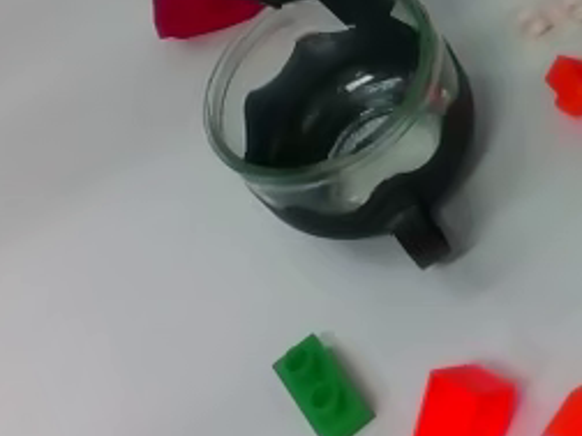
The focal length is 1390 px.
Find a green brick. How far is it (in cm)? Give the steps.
Position in the image: (310, 370)
Edge pixels: (299, 407), (347, 375)
Apparent size = sqrt((347 - 299)**2 + (407 - 375)**2) = 58 px
Real size ~ 1.6 cm
Depth = focal length * real size / apparent size = 1390 * 1.6 / 58 = 38.3 cm
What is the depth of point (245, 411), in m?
0.415
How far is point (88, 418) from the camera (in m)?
0.438
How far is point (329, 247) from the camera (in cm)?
43.9
